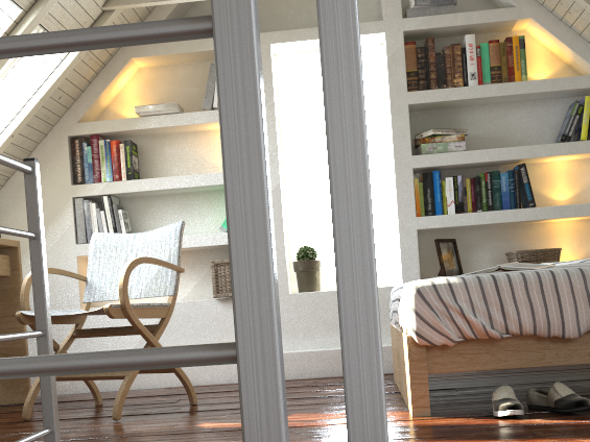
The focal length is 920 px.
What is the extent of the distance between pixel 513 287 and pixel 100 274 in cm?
193

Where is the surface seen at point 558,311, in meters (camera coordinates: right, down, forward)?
(0.83, 0.29, 2.93)

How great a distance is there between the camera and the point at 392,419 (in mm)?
2948

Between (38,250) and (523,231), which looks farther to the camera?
(523,231)

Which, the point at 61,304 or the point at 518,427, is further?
the point at 61,304

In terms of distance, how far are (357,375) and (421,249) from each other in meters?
4.35

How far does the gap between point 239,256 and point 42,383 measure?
177cm

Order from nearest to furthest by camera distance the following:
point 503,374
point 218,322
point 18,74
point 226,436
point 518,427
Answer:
point 518,427 → point 226,436 → point 503,374 → point 18,74 → point 218,322

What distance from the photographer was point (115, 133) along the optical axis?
505cm

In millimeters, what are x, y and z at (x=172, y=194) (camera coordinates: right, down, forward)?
(-682, -145, 5144)

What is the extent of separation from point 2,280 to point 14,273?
0.07 m

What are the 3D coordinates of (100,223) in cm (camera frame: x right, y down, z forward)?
(-105, 2, 496)

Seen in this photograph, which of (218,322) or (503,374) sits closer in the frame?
(503,374)

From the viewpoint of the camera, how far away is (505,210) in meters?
4.82

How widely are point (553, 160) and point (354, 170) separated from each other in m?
4.44

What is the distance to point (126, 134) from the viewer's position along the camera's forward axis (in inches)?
201

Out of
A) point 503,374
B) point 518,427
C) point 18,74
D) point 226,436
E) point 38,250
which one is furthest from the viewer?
point 18,74

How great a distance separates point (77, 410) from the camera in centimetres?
394

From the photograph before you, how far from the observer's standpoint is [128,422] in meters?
3.36

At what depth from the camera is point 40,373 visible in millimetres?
699

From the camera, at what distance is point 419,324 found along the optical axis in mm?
2956

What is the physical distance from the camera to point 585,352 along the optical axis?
2.97 m

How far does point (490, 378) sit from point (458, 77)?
1.68 meters
